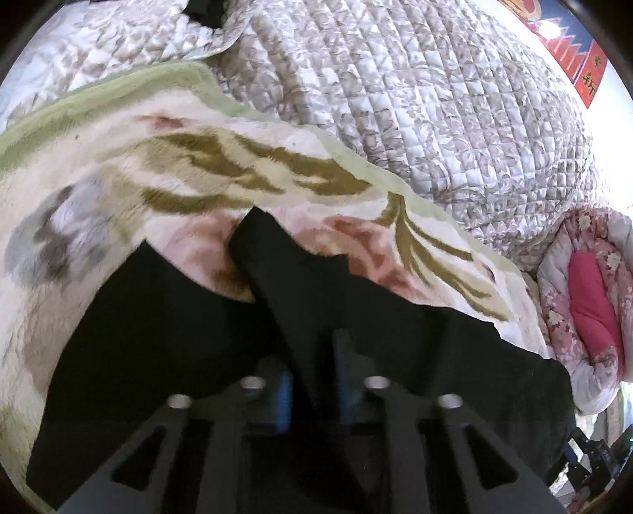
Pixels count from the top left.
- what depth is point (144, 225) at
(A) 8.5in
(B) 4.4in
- B
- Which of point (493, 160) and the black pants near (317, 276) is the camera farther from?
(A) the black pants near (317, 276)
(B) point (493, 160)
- B
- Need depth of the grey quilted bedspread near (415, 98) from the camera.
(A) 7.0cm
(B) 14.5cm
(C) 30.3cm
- C
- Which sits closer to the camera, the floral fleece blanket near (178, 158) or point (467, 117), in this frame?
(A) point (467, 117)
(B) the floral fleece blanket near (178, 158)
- B
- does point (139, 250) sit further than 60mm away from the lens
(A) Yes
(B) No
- A
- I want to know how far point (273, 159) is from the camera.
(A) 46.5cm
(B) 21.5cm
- B
